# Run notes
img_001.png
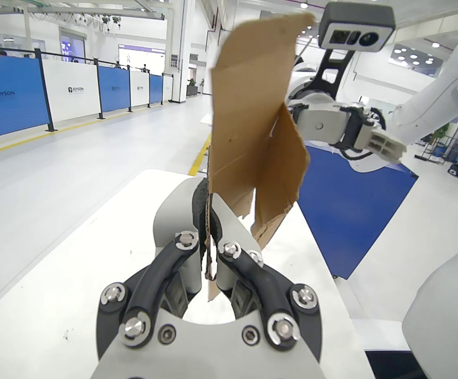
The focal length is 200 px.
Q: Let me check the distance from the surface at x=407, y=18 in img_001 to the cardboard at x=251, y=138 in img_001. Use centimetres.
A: 787.8 centimeters.
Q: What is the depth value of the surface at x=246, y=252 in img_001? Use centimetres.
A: 9.0 centimeters.
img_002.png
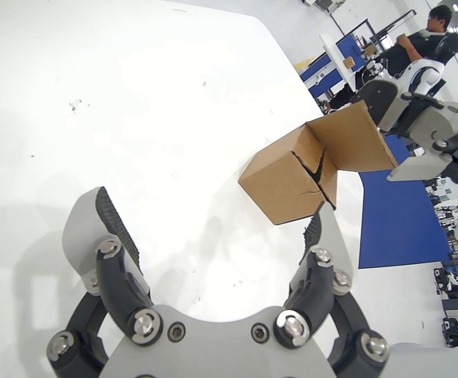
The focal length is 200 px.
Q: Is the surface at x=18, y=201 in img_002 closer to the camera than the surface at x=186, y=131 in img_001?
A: Yes.
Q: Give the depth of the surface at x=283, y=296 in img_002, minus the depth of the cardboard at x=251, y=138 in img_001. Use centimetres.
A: 9.4 centimeters.
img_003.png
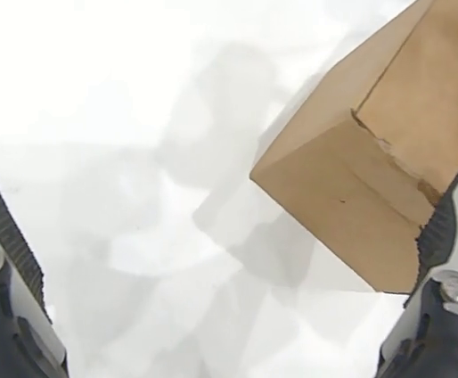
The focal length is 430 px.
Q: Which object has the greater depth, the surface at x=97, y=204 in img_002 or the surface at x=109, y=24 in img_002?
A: The surface at x=109, y=24 in img_002.
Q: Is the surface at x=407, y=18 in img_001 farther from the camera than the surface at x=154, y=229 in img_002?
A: Yes.
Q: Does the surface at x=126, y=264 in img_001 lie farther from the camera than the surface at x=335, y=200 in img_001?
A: No.
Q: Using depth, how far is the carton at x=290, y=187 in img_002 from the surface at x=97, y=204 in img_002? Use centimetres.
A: 18.8 centimeters.
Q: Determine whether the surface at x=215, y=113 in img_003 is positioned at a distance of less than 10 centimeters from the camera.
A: No.
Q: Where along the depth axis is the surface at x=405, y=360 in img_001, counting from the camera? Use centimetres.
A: 61.1 centimeters.
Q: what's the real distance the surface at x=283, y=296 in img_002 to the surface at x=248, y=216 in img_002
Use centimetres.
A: 10.5 centimeters.
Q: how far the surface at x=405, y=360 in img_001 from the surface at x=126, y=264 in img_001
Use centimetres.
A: 92.6 centimeters.
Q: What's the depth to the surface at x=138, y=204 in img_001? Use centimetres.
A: 54.6 centimeters.
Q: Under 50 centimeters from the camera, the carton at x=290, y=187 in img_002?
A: Yes.
